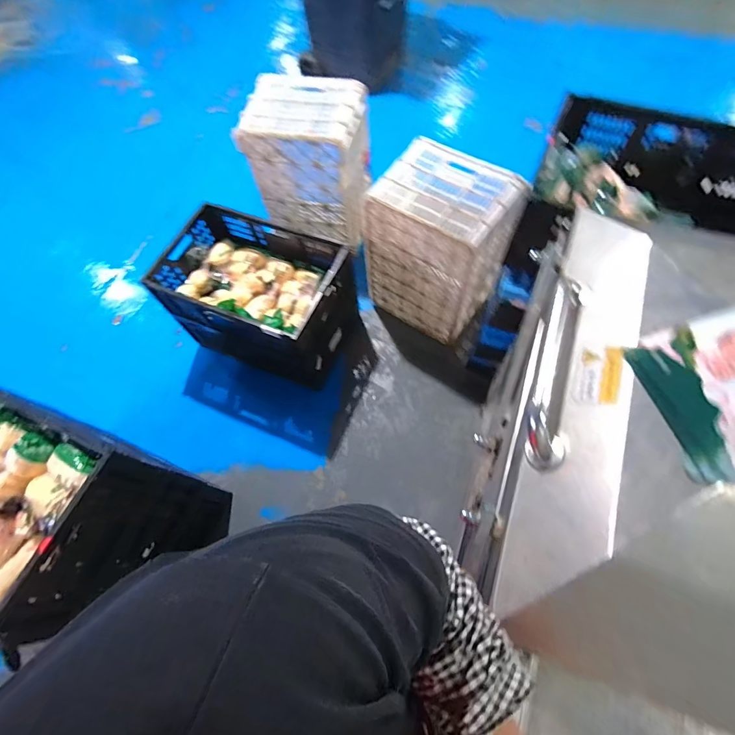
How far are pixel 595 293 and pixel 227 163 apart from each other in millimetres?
2522

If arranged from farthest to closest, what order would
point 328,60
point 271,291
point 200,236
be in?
point 328,60, point 200,236, point 271,291

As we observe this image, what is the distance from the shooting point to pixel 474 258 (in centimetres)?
116.0

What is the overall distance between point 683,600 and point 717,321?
35.3 cm

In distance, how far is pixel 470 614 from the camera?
331 mm

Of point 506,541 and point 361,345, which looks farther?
point 361,345

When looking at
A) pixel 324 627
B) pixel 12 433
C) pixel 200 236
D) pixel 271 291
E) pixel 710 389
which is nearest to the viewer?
pixel 324 627

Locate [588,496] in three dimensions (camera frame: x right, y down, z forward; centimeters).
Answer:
(28.1, 16.4, 49.1)

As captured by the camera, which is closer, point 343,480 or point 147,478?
point 147,478

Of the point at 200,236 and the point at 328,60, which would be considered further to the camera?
the point at 328,60

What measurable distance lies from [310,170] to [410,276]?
21.74 inches

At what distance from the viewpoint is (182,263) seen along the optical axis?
144.0 centimetres

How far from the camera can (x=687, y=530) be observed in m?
0.44

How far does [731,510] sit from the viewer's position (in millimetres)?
432

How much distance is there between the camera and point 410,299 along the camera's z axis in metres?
1.58

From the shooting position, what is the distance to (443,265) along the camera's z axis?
49.33 inches

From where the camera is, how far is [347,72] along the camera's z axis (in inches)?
90.75

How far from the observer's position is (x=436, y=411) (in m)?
1.54

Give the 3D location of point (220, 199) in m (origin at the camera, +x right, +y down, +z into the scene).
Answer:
(-0.969, -1.106, 2.545)

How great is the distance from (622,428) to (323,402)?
1.19 meters

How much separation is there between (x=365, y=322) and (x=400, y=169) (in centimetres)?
63.5

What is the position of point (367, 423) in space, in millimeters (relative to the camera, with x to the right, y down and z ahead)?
(-1, 219, 1506)

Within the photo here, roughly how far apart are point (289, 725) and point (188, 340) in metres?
1.75
